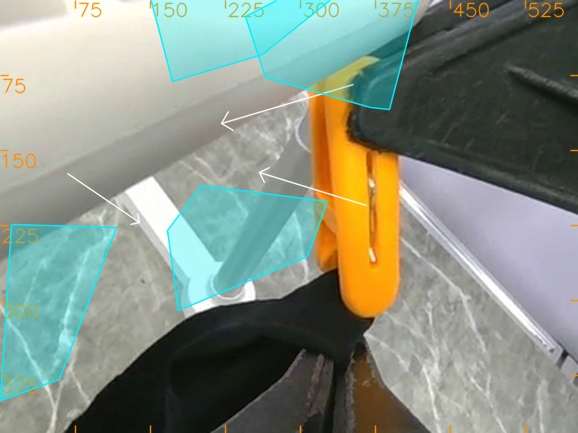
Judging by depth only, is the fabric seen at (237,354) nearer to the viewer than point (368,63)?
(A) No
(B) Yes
(A)

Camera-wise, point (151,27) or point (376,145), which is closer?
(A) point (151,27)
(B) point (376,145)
(A)

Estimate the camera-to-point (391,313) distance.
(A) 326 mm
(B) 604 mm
(B)

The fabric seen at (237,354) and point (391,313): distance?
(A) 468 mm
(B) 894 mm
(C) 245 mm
(A)

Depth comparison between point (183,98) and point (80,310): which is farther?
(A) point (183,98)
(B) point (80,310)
(B)

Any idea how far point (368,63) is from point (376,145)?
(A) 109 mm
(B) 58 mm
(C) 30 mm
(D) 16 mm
(D)

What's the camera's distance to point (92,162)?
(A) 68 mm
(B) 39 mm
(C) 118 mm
(A)

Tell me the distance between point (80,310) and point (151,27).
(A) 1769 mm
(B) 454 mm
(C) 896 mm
(B)

